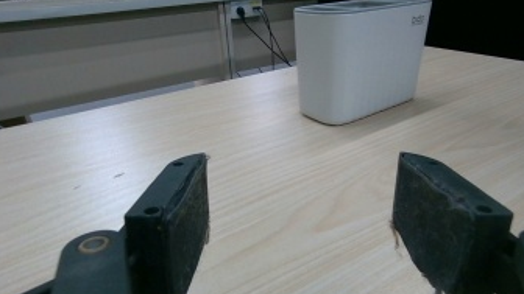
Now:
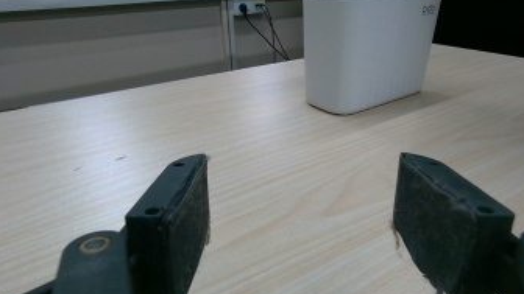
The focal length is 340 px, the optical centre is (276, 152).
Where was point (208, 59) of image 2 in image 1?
[206, 63]
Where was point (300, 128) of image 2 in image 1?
[294, 140]
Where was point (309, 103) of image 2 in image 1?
[303, 114]
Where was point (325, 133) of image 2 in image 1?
[318, 144]
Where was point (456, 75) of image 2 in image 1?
[449, 80]
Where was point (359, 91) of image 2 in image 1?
[351, 101]
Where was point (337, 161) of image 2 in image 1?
[329, 173]
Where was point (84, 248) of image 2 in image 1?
on the gripper
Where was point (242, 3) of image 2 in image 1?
[239, 7]
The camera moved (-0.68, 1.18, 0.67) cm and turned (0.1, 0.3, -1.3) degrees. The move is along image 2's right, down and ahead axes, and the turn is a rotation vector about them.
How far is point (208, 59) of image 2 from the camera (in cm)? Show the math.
Same point in image 1: (206, 63)
Lens distortion: small
Corrected for the turn = (206, 63) rotated by (-0.1, -0.3, 1.3) degrees = (206, 62)
Parallax in y = 62 − 59 = 3 px, too small to triangulate
Depth by eye ≈ 164.0 cm
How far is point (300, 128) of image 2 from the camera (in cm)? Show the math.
Same point in image 1: (294, 140)
Lens distortion: small
Corrected for the turn = (294, 140) rotated by (-0.1, -0.3, 1.3) degrees = (292, 141)
Parallax in y = 141 − 128 = 13 px
Pixels from centre = 141 − 152 = -11 px
Depth = (focal length × move down − pixels from centre × move ahead) ÷ parallax = (340 × 1.18 − (-11) × 0.67) ÷ 13 = (401.2 − (-7.37)) ÷ 13 = 408.57 ÷ 13 = 31.4 cm
